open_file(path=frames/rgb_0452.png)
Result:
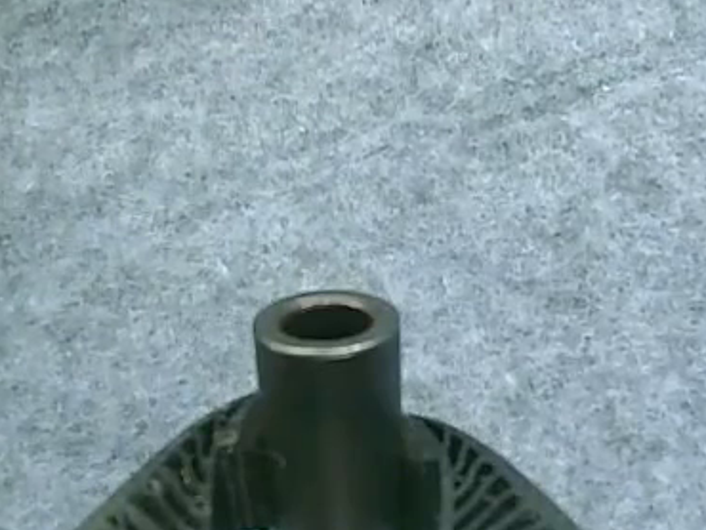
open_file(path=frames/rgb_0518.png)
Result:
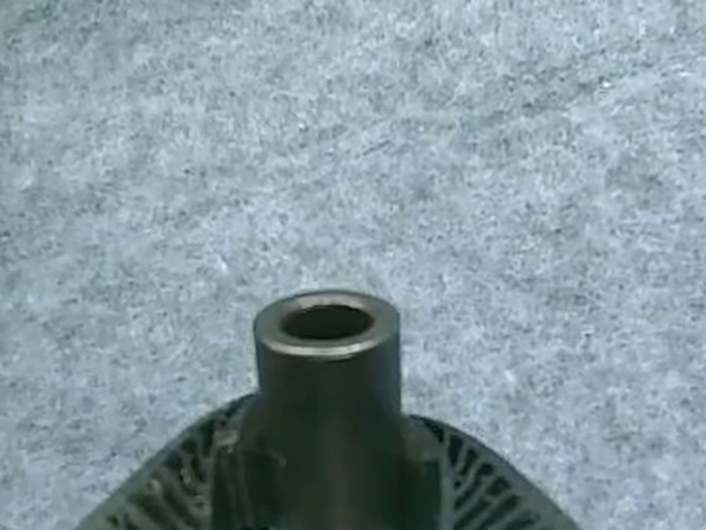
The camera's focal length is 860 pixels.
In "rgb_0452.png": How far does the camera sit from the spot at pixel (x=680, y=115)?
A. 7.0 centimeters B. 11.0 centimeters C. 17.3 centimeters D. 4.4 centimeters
C.
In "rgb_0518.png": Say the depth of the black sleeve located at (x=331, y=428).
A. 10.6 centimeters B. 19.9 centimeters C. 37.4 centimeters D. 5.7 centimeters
A.
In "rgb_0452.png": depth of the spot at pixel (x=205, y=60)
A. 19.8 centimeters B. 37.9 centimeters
A.
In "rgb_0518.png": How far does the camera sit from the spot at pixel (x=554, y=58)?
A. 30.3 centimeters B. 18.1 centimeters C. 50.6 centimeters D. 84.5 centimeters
B.
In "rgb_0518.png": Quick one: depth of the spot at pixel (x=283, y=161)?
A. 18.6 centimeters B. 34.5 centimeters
A.
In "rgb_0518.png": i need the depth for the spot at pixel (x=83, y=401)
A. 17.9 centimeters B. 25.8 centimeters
A.
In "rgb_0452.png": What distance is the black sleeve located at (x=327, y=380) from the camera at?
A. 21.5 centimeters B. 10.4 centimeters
B.
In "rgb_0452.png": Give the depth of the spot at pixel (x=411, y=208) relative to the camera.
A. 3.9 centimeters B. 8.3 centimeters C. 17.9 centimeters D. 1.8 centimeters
C.
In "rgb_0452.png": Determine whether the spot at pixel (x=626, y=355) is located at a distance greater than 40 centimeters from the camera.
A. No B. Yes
A.
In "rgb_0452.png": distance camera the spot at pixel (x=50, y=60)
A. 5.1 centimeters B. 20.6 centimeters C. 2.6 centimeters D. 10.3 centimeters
B.
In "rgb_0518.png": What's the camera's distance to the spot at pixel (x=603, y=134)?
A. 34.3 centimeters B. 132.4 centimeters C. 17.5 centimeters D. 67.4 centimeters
C.
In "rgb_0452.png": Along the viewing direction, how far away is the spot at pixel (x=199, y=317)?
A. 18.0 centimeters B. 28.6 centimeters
A.
